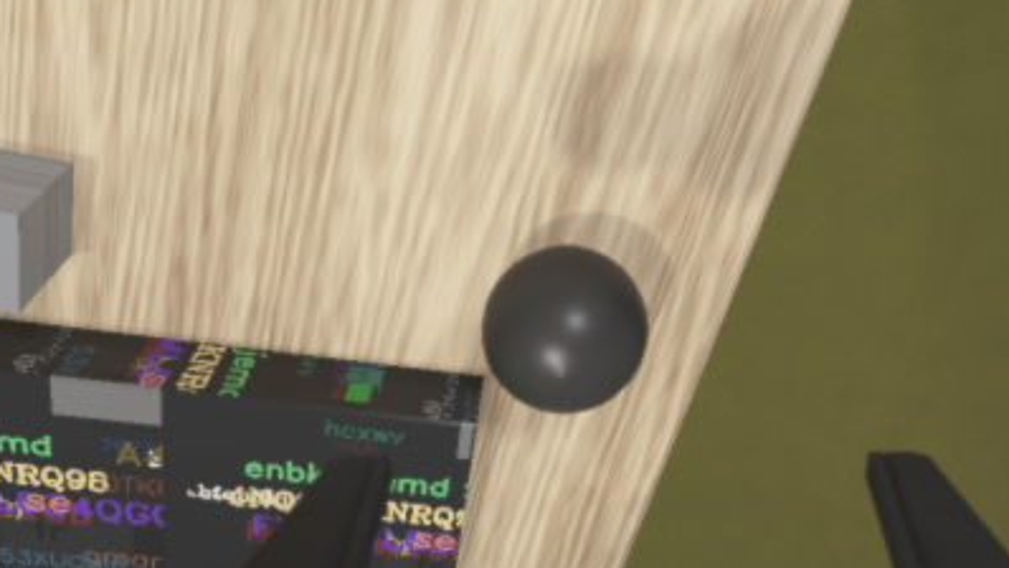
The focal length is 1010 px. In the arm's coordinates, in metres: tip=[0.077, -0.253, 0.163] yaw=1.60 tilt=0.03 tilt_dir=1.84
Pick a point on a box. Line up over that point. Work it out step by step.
Box: pixel (54, 551)
Spot straight below the gripper: (613, 159)
Offset right in the picture: about -0.148 m
Offset up in the picture: about -0.100 m
Picture right, in the arm's axes = (cos(yaw), sin(yaw)) = (cos(1.60), sin(1.60)) = (-0.029, 1.000)
Picture up, in the arm's axes = (-sin(yaw), cos(yaw)) = (-1.000, -0.029)
Move = offset right * picture right + offset up * picture up = -0.148 * (-0.029, 1.000) + (-0.100) * (-1.000, -0.029) = (0.104, -0.145) m
Target = tip + move = (0.077, -0.253) + (0.104, -0.145) = (0.181, -0.398) m
Distance to move = sqrt(0.104^2 + (-0.145)^2) = 0.178 m
Lined up before the move (within 0.02 m)? 0.178 >= 0.02, so no
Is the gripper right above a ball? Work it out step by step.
Ball: pixel (564, 330)
Spot straight below the gripper: (613, 159)
Offset right in the picture: about -0.013 m
Offset up in the picture: about -0.025 m
Picture right, in the arm's axes = (cos(yaw), sin(yaw)) = (cos(1.60), sin(1.60)) = (-0.029, 1.000)
Picture up, in the arm's axes = (-sin(yaw), cos(yaw)) = (-1.000, -0.029)
Move = offset right * picture right + offset up * picture up = -0.013 * (-0.029, 1.000) + (-0.025) * (-1.000, -0.029) = (0.025, -0.012) m
Target = tip + move = (0.077, -0.253) + (0.025, -0.012) = (0.102, -0.265) m
Distance to move = sqrt(0.025^2 + (-0.012)^2) = 0.028 m
Lined up (within 0.02 m)? 0.028 >= 0.02, so no
